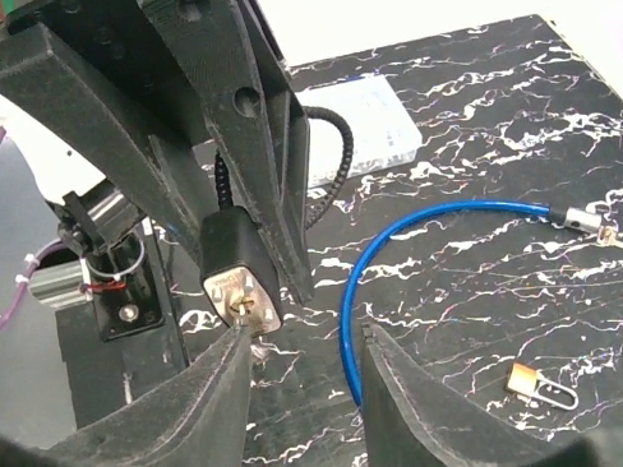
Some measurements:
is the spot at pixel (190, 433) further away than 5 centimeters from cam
yep

